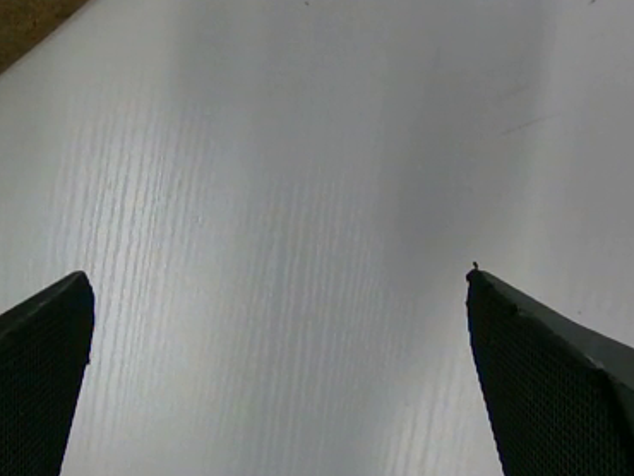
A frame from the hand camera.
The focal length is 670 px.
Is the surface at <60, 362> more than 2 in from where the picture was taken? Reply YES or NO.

YES

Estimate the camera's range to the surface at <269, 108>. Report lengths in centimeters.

27.1 cm

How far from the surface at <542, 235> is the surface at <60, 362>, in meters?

0.199 m

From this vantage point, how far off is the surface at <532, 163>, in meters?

0.264 m

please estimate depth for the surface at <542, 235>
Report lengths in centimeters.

26.8 cm

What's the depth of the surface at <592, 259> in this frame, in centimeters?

26.7 cm

